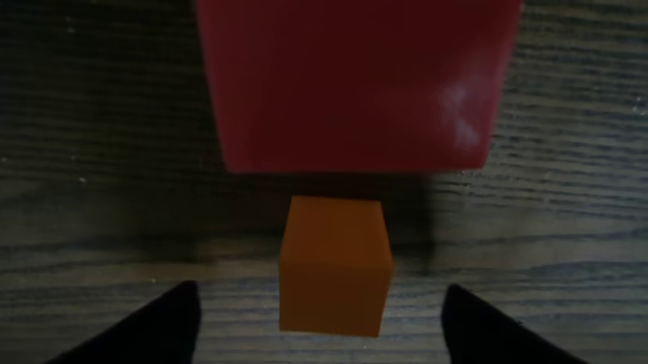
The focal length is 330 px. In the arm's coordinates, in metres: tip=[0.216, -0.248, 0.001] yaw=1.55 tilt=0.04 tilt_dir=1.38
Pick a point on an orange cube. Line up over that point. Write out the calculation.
Orange cube: pixel (336, 265)
Spot straight below the gripper: (317, 303)
Error right in the picture ≈ 0.005 m
Error up in the picture ≈ 0.027 m
Picture right, in the arm's axes = (cos(yaw), sin(yaw)) = (cos(1.55), sin(1.55)) = (0.021, 1.000)
Picture up, in the arm's axes = (-sin(yaw), cos(yaw)) = (-1.000, 0.021)
Move = error right * picture right + error up * picture up = 0.005 * (0.021, 1.000) + 0.027 * (-1.000, 0.021) = (-0.027, 0.006) m
Target = tip + move = (0.216, -0.248) + (-0.027, 0.006) = (0.189, -0.242) m
Length of the move = sqrt((-0.027)^2 + 0.006^2) = 0.028 m
Lined up before moving (within 0.02 m)? 0.028 >= 0.02, so no
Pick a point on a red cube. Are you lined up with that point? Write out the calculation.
Red cube: pixel (354, 86)
Spot straight below the gripper: (317, 303)
Error right in the picture ≈ 0.009 m
Error up in the picture ≈ 0.064 m
Picture right, in the arm's axes = (cos(yaw), sin(yaw)) = (cos(1.55), sin(1.55)) = (0.021, 1.000)
Picture up, in the arm's axes = (-sin(yaw), cos(yaw)) = (-1.000, 0.021)
Move = error right * picture right + error up * picture up = 0.009 * (0.021, 1.000) + 0.064 * (-1.000, 0.021) = (-0.064, 0.010) m
Target = tip + move = (0.216, -0.248) + (-0.064, 0.010) = (0.152, -0.238) m
Length of the move = sqrt((-0.064)^2 + 0.010^2) = 0.065 m
Lined up (within 0.02 m)? 0.065 >= 0.02, so no
